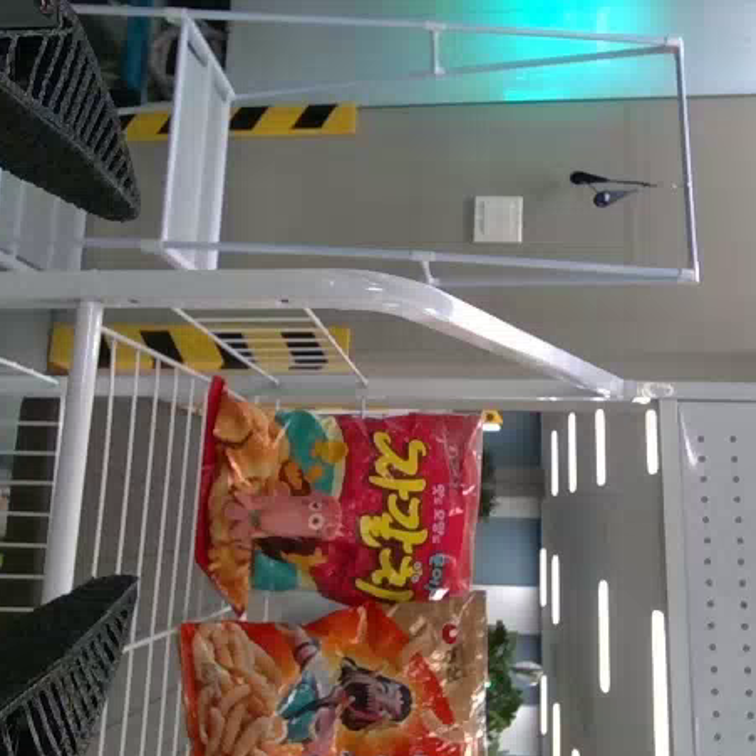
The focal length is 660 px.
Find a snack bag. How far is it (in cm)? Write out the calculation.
Pixel: (351, 708)
Edge pixels: (187, 720), (485, 692)
Apparent span = √((485 - 187)² + (720 - 692)²) = 299 px
Actual span ≈ 20.7 cm
Distance from the camera = focal length × actual span / apparent span = 660 × 20.7 / 299 = 45.7 cm
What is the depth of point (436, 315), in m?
0.337
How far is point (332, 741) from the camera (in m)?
0.462
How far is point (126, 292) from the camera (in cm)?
31.8
